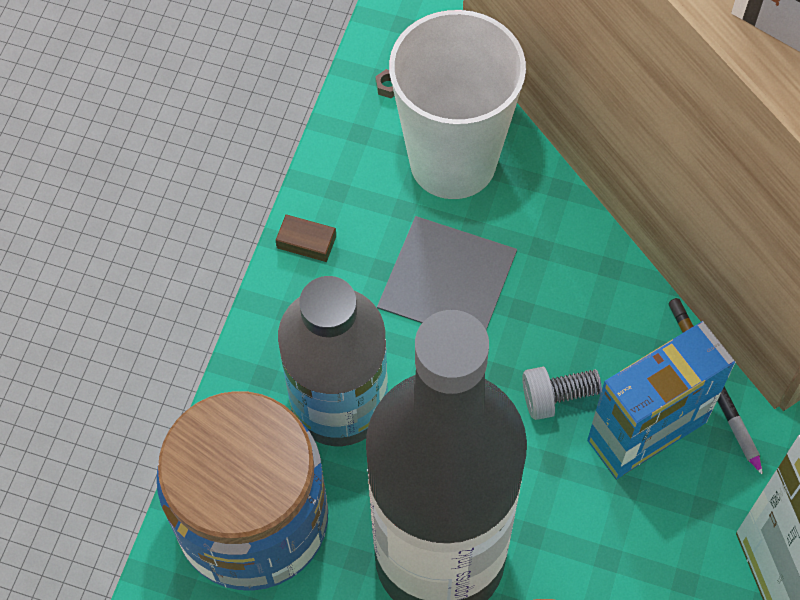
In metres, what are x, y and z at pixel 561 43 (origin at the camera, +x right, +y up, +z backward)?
(0.097, 0.153, -0.912)

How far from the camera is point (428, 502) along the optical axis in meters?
0.696

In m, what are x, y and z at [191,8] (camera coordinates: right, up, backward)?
(-0.300, 0.420, -2.195)

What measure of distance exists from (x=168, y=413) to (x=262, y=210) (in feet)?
1.021

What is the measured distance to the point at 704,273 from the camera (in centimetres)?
90.8

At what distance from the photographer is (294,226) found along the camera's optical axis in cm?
96.7

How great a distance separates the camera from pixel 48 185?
6.788ft

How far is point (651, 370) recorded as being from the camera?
0.834 m

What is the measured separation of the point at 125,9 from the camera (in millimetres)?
2195

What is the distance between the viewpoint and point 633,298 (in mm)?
957

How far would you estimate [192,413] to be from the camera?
2.691ft

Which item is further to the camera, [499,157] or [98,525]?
[98,525]

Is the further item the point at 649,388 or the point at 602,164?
the point at 602,164

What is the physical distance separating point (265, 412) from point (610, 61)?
0.915 feet

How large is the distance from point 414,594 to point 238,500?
0.113 meters

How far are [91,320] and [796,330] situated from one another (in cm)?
129.5

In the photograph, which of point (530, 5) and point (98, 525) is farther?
point (98, 525)

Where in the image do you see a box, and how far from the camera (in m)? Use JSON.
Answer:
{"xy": [659, 399], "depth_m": 0.826}

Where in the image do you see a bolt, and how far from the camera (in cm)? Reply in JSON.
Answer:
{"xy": [556, 389], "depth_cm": 90.8}
